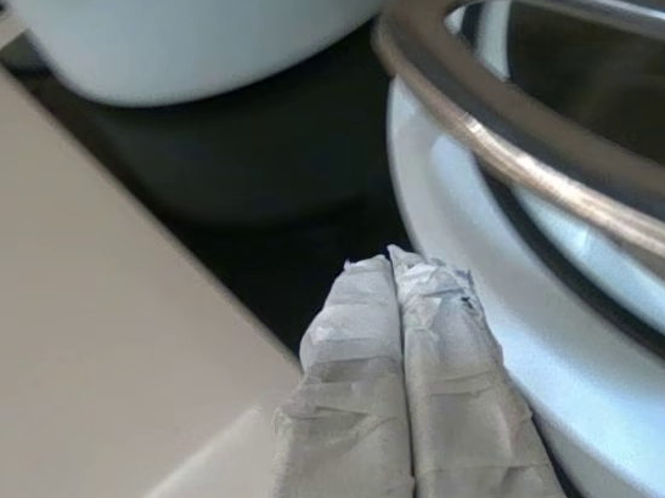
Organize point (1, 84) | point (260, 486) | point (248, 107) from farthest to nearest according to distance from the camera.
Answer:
point (1, 84)
point (248, 107)
point (260, 486)

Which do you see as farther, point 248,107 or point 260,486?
point 248,107

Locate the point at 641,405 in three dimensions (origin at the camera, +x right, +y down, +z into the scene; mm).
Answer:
(60, 30, 148)

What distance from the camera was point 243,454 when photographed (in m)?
0.306

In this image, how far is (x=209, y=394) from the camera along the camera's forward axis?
1.098ft

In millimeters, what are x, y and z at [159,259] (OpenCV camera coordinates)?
(-90, 6, 410)

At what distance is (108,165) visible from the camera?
48.8cm

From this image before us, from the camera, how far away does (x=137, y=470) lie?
321 millimetres

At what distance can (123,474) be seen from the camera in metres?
0.323

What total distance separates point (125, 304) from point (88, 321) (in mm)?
22

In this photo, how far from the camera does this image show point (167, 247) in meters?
0.413

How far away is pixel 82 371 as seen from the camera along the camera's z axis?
14.75 inches

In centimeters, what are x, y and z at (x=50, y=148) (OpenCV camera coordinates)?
(-18.8, -6.6, 52.7)

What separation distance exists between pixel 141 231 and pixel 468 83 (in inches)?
12.38

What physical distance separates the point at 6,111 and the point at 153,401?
0.339 m

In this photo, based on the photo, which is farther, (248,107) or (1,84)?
(1,84)

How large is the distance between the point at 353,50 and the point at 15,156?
0.796ft

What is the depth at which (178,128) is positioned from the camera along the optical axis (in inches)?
19.26

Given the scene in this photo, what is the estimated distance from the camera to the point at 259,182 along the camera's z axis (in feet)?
1.395

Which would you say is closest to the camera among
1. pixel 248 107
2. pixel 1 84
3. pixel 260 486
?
pixel 260 486

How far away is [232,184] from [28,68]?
282 mm

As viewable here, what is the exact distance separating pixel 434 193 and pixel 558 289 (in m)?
0.048
